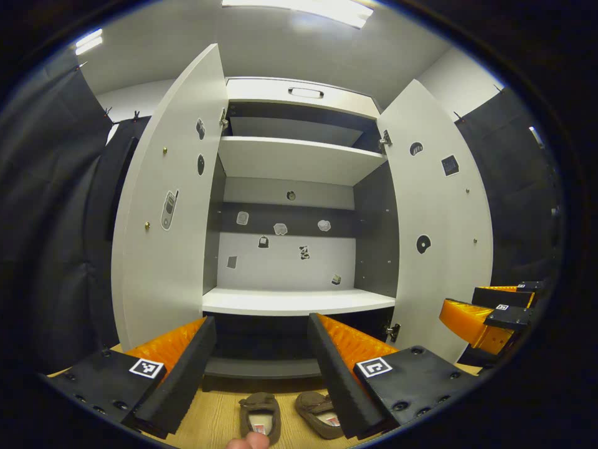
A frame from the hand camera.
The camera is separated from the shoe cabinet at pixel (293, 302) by 18.4 inches.
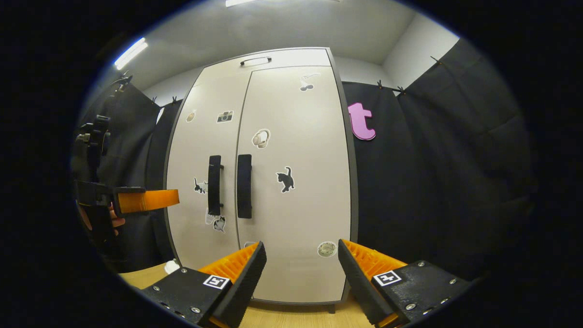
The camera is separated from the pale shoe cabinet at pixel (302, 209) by 11.7 inches.
